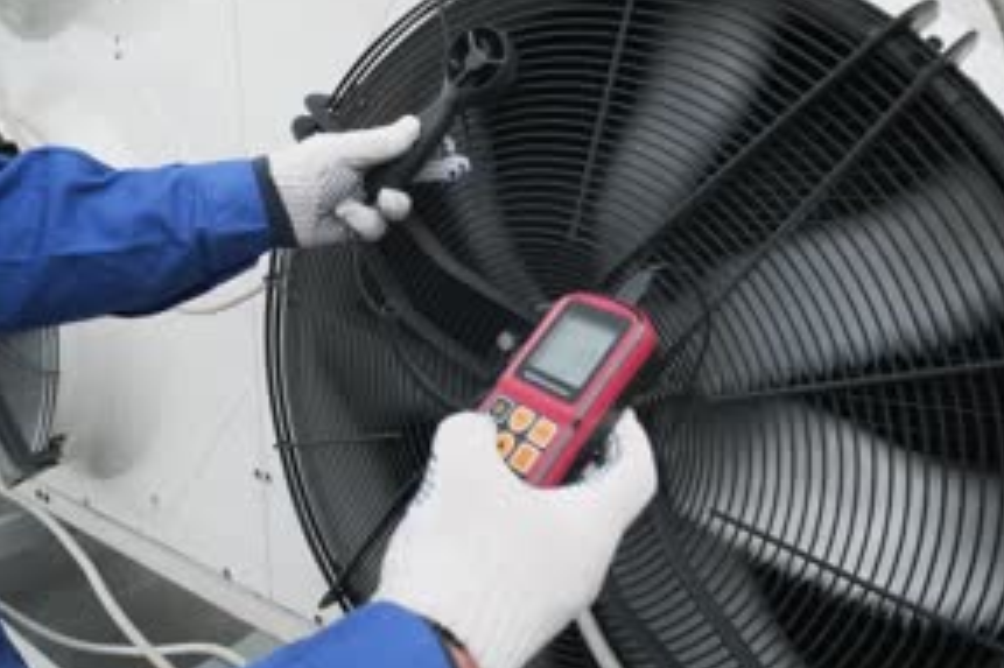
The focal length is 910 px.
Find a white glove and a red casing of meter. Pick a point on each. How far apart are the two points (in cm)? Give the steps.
White glove: at (512, 543), depth: about 57.7 cm
Red casing of meter: at (568, 407), depth: about 59.5 cm
Offset across the image: about 9.2 cm
Depth offset = 59.5 - 57.7 = 1.8 cm
Total distance = sqrt(offset across the image^2 + depth offset^2) = sqrt(9.2^2 + 1.8^2) = 9.4 cm
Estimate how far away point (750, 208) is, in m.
0.622
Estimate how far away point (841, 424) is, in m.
0.616
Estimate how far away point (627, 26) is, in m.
0.641
